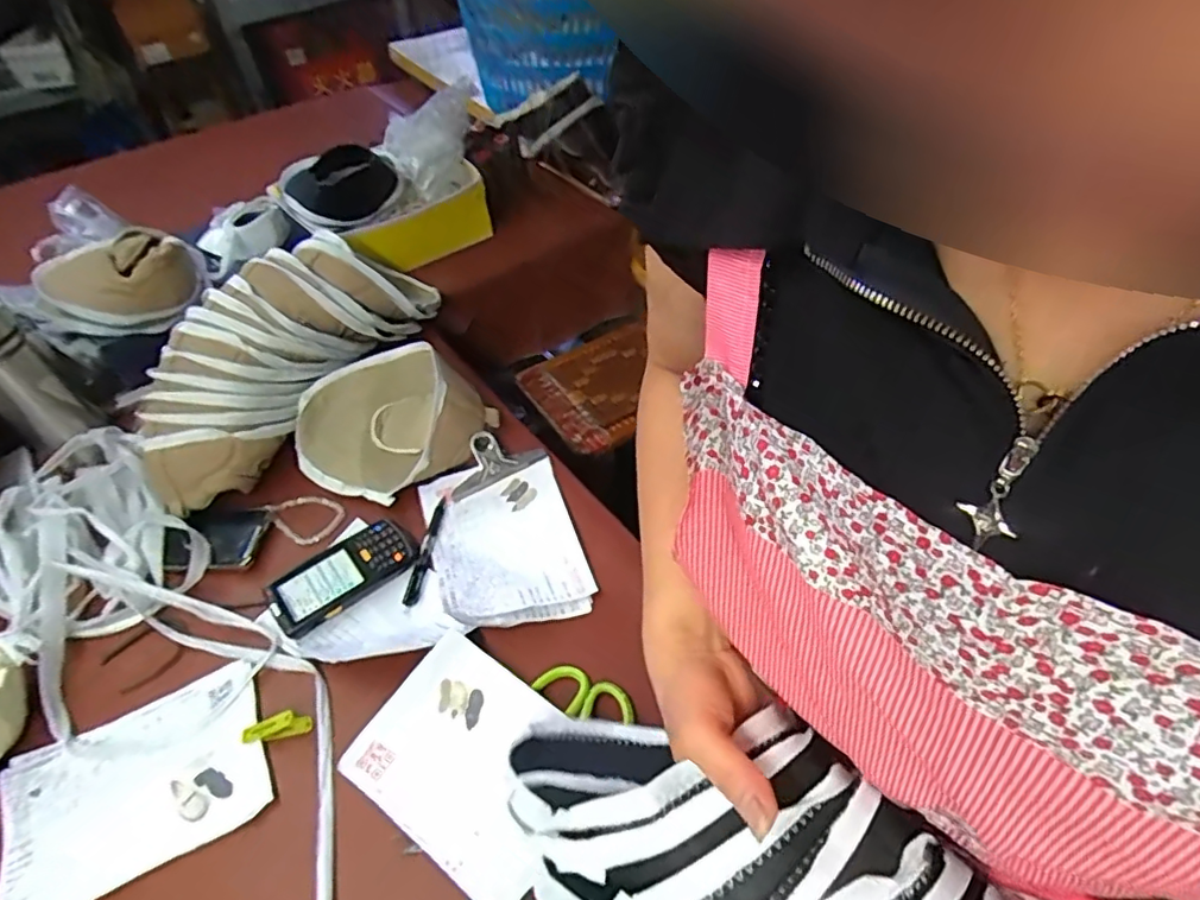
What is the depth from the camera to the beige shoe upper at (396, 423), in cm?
79.9
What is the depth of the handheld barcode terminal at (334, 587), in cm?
70.6
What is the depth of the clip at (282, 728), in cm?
59.9
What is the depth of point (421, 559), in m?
0.716
